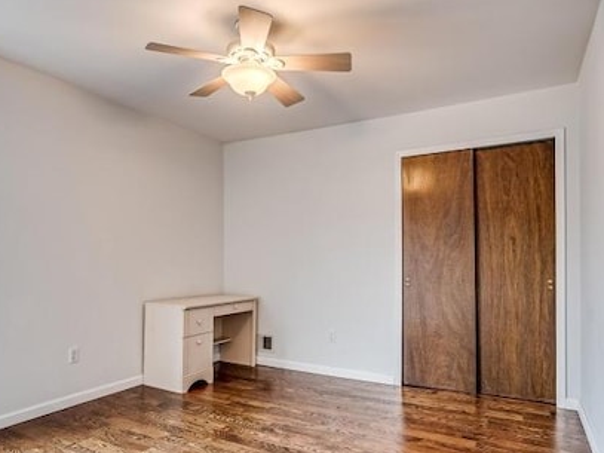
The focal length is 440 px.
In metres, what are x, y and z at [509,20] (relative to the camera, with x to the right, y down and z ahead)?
(1.11, -1.10, 2.50)

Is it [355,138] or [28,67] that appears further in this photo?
[355,138]

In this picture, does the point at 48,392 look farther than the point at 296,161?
No

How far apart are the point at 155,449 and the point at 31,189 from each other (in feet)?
6.26

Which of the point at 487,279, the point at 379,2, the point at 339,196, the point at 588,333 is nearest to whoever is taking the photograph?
the point at 379,2

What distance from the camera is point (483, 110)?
3679 millimetres

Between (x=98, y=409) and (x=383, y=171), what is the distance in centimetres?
301

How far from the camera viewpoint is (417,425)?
2874 mm

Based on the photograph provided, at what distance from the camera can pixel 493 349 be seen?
353cm

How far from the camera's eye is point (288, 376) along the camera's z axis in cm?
407

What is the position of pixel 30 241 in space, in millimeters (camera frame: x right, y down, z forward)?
(-1855, 105, 2976)

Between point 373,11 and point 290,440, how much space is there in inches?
96.6

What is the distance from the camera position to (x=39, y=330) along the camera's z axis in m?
2.99

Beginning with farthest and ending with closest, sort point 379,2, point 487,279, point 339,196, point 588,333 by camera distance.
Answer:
point 339,196 > point 487,279 > point 588,333 > point 379,2

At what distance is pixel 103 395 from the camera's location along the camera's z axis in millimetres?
3384

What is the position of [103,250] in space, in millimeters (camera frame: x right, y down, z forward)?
(-1588, 194, 3488)

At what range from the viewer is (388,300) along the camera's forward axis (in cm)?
394

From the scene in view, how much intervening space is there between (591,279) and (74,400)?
359 cm

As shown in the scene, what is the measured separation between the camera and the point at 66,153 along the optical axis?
10.6 ft

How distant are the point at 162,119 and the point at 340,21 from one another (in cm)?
222

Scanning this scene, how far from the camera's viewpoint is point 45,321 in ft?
9.96

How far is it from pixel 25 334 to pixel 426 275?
10.1ft

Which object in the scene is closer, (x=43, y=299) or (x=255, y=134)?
(x=43, y=299)
